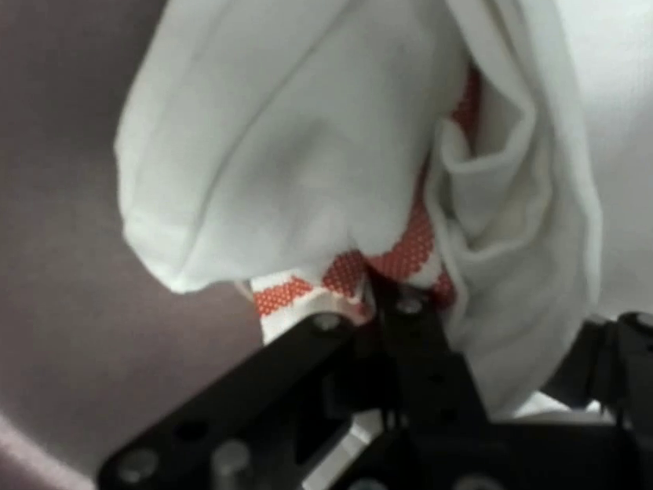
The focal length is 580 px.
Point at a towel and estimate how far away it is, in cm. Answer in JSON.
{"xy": [351, 137], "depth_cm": 13.0}
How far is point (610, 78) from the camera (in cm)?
14.1
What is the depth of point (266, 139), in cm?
13.2
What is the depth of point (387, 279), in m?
0.136
